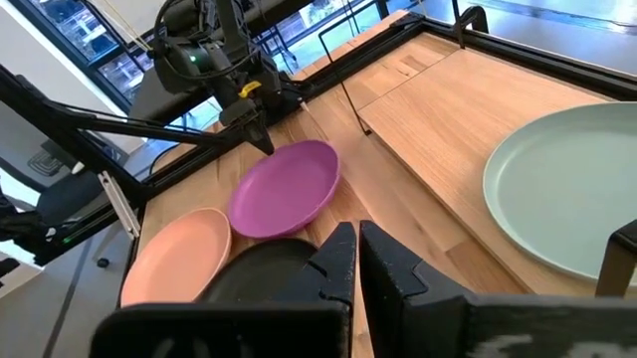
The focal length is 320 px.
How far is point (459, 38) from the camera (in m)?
0.593
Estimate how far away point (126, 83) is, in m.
3.214
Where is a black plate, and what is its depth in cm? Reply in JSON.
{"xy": [251, 278], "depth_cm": 42.0}
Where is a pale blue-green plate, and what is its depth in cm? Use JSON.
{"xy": [560, 180], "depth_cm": 29.5}
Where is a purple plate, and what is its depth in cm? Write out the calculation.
Pixel: (286, 188)
Edge pixels: (242, 234), (329, 146)
Span in pixels = sqrt((329 - 242)**2 + (234 - 146)**2) = 124 px
Real span ~ 19.3 cm
Distance = focal length * real span / span in pixels = 320 * 19.3 / 124 = 49.8 cm
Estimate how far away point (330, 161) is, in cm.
51.0
